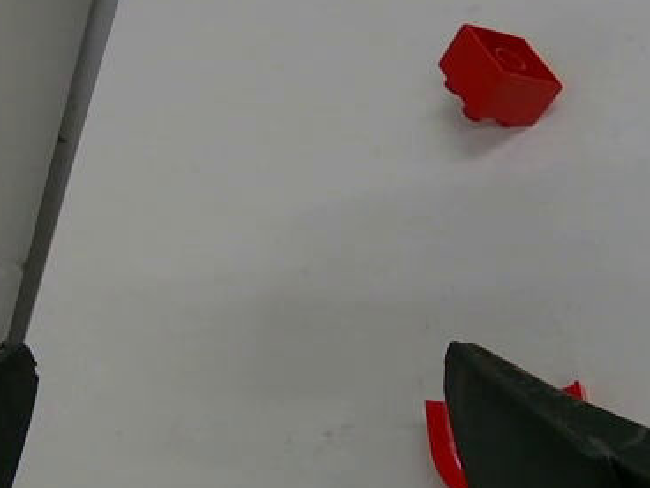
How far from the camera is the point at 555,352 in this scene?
0.236 m

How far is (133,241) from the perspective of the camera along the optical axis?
0.360 metres

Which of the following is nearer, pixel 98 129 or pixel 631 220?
pixel 631 220

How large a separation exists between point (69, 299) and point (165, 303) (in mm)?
71

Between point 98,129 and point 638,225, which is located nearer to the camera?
point 638,225

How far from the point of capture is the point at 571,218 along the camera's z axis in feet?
0.831

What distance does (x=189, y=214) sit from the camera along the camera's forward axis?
0.347 m

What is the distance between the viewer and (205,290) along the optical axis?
0.321 metres

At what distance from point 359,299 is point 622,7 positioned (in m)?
0.150

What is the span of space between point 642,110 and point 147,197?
0.237 m

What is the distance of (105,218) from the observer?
14.87 inches

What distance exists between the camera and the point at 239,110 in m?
0.361

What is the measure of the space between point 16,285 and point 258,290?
0.849ft

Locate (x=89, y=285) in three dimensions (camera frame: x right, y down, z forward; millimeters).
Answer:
(-127, 22, 362)

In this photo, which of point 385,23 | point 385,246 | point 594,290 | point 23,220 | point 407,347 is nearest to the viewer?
point 594,290

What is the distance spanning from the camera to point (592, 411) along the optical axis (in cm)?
10.4

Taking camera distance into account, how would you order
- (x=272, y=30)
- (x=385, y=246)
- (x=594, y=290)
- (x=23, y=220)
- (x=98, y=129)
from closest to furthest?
1. (x=594, y=290)
2. (x=385, y=246)
3. (x=272, y=30)
4. (x=98, y=129)
5. (x=23, y=220)

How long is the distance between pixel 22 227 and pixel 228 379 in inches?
10.94

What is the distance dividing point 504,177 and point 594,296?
5.9 centimetres

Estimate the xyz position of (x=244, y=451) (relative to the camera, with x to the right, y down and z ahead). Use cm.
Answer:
(-3.3, 8.4, 27.5)

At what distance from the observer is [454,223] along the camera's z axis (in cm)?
27.4

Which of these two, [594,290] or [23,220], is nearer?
[594,290]

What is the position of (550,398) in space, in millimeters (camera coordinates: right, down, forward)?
(35, 24, 109)
